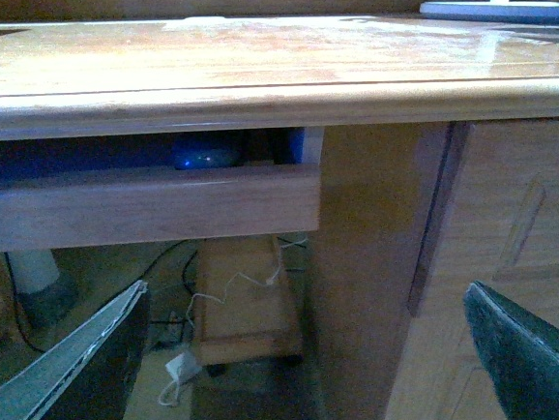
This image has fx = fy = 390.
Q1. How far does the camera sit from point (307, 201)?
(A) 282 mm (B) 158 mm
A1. (A) 282 mm

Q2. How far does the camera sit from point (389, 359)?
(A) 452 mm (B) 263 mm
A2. (A) 452 mm

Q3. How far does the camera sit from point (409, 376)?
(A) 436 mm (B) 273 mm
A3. (A) 436 mm

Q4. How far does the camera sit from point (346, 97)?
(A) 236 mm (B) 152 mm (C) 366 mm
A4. (A) 236 mm

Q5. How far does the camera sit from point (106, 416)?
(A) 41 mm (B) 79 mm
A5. (B) 79 mm

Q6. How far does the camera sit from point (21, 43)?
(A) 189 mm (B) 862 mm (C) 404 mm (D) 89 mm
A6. (C) 404 mm

